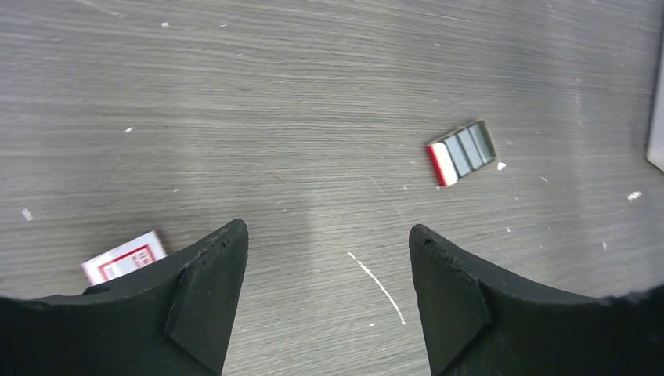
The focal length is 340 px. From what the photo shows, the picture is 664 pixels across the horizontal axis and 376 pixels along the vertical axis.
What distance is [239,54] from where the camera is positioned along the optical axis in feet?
0.763

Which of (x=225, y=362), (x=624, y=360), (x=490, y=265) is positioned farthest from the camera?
(x=225, y=362)

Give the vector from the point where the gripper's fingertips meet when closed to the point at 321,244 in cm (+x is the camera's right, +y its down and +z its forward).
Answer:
(-0.5, 2.2, 9.9)

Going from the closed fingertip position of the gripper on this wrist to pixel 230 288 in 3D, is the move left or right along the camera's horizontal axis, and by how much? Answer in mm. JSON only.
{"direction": "left", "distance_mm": 35}

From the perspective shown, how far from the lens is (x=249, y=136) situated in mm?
232

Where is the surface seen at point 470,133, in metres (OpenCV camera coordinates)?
(0.124, -0.051, 0.301)

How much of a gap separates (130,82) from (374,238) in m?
0.198

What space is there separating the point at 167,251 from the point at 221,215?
3.8 cm

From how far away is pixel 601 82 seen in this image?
39.8 cm

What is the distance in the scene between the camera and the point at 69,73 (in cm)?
19.4

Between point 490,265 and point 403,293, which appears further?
point 403,293

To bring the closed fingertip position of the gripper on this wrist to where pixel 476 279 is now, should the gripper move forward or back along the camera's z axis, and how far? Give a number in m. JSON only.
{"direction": "back", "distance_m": 0.065}

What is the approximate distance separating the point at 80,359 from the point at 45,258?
0.572 feet

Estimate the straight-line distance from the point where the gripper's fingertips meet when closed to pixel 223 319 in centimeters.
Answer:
5.5

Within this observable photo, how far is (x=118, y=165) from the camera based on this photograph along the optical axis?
0.659 feet

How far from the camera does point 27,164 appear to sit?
184 mm

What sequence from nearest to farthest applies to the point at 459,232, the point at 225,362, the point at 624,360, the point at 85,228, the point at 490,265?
the point at 624,360
the point at 490,265
the point at 85,228
the point at 225,362
the point at 459,232

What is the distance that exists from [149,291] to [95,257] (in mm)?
155

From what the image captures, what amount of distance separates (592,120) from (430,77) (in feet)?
0.766

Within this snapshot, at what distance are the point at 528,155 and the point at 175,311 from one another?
358mm

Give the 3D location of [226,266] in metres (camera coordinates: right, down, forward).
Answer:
(-0.037, 0.027, 0.120)

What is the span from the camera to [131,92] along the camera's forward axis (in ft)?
0.675

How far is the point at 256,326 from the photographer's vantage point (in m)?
0.227

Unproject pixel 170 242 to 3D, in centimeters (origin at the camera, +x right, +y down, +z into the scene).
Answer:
(-10.0, 3.3, 21.0)

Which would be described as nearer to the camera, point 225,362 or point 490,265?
point 490,265

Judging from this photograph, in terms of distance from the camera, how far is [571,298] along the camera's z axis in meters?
0.066

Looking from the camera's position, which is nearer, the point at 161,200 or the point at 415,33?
the point at 161,200
